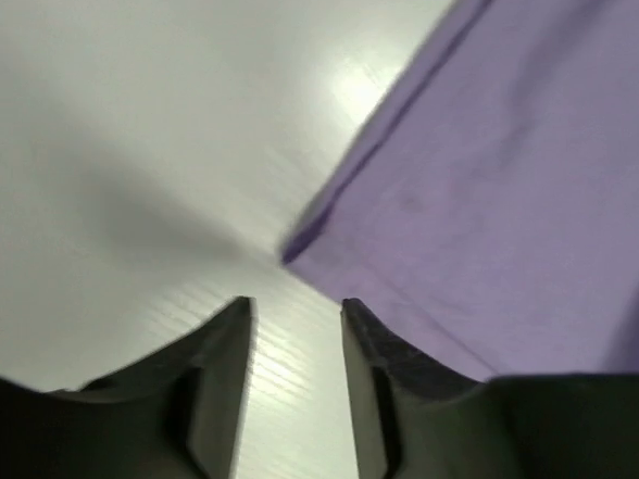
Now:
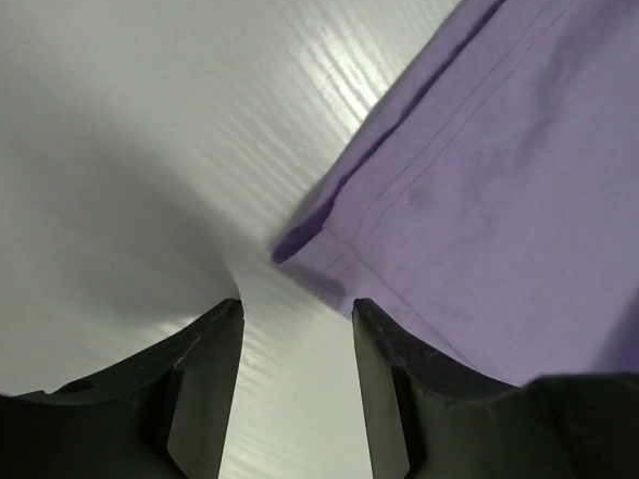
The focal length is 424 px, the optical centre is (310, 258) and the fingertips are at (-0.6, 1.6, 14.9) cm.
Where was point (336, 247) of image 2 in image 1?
[337, 249]
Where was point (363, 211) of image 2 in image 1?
[359, 216]
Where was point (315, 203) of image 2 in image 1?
[317, 211]
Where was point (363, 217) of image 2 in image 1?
[360, 222]
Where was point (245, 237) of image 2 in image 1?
[255, 243]
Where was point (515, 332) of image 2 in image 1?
[517, 321]
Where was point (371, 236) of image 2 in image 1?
[368, 238]
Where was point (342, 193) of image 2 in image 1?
[340, 201]
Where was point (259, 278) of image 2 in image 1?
[270, 278]
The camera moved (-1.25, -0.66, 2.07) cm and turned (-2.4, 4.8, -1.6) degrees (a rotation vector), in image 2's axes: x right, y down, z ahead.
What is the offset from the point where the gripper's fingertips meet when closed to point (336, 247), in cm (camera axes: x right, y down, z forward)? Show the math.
Same point in image 1: (337, 249)
Lens distortion: small
With the camera's turn undone = (337, 249) rotated by (2.4, -4.8, 1.6) degrees = (302, 231)
Parallax in x = 302 - 336 = -34 px
Pixels from centre = 302 - 310 = -8 px
Depth = (focal length * move right - pixels from centre * move ahead) / parallax = (424 * (-1.25) - (-8) * 2.07) / (-34) = (-530 - (-16.56)) / (-34) = -513.44 / (-34) = 15.1 cm
Right of the camera = (x - centre x) * depth / focal length = (336 - 310) * 15.1 / 424 = 0.9 cm
Down from the camera = (y - centre y) * depth / focal length = (247 - 258) * 15.1 / 424 = -0.4 cm
From the fingertips = (right, down, depth) - fingertips = (0.9, -0.4, 15.1) - (-0.6, 1.6, 14.9) = (1.5, -2.0, 0.2) cm
Between the fingers? no
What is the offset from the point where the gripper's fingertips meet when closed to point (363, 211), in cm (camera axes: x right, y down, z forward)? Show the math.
Same point in image 1: (359, 216)
Lens distortion: small
With the camera's turn undone = (359, 216) rotated by (2.4, -4.8, 1.6) degrees = (325, 199)
Parallax in x = 325 - 363 = -38 px
Pixels from centre = 325 - 310 = 15 px
Depth = (focal length * move right - pixels from centre * move ahead) / parallax = (424 * (-1.25) - 15 * 2.07) / (-38) = (-530 - 31.05) / (-38) = -561.05 / (-38) = 14.8 cm
Right of the camera = (x - centre x) * depth / focal length = (363 - 310) * 14.8 / 424 = 1.9 cm
Down from the camera = (y - centre y) * depth / focal length = (211 - 258) * 14.8 / 424 = -1.6 cm
From the fingertips = (right, down, depth) - fingertips = (1.9, -1.6, 14.8) - (-0.6, 1.6, 14.9) = (2.5, -3.2, -0.1) cm
Between the fingers? no
